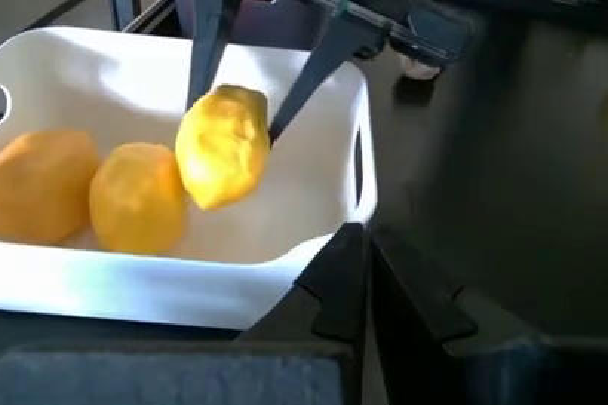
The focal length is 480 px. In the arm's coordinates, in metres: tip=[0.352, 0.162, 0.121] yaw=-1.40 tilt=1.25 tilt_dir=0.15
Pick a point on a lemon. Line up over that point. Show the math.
Lemon: at (221, 147)
Where the gripper would land: below the image
Offset right in the image: about -0.055 m
Offset up in the image: about 0.103 m
Image right, in the arm's axes = (cos(yaw), sin(yaw)) = (cos(-1.40), sin(-1.40)) = (0.170, -0.985)
Image up, in the arm's axes = (-sin(yaw), cos(yaw)) = (0.985, 0.170)
Move = offset right * image right + offset up * image up = -0.055 * (0.170, -0.985) + 0.103 * (0.985, 0.170) = (0.092, 0.072) m
Goal = tip + move = (0.352, 0.162) + (0.092, 0.072) = (0.444, 0.234) m
Distance to move = sqrt(0.092^2 + 0.072^2) = 0.117 m
Lined up already (within 0.02 m)? 0.117 >= 0.02, so no
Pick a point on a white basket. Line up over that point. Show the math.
White basket: at (28, 270)
Where the gripper would land: below the image
Offset right in the image: about -0.129 m
Offset up in the image: about 0.053 m
Image right, in the arm's axes = (cos(yaw), sin(yaw)) = (cos(-1.40), sin(-1.40)) = (0.170, -0.985)
Image up, in the arm's axes = (-sin(yaw), cos(yaw)) = (0.985, 0.170)
Move = offset right * image right + offset up * image up = -0.129 * (0.170, -0.985) + 0.053 * (0.985, 0.170) = (0.030, 0.136) m
Goal = tip + move = (0.352, 0.162) + (0.030, 0.136) = (0.382, 0.298) m
Distance to move = sqrt(0.030^2 + 0.136^2) = 0.139 m
Lined up already (within 0.02 m)? 0.139 >= 0.02, so no
